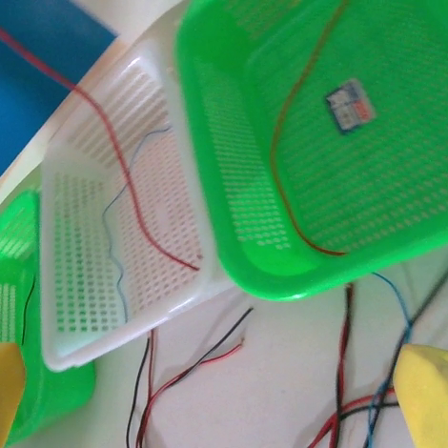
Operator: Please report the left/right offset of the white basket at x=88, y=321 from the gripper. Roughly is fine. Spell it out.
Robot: left by six inches
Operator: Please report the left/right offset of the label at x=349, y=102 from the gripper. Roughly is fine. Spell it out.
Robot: right by five inches
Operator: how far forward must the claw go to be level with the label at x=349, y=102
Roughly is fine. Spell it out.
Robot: twelve inches
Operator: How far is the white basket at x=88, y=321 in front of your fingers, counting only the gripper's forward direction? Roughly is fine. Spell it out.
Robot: twelve inches
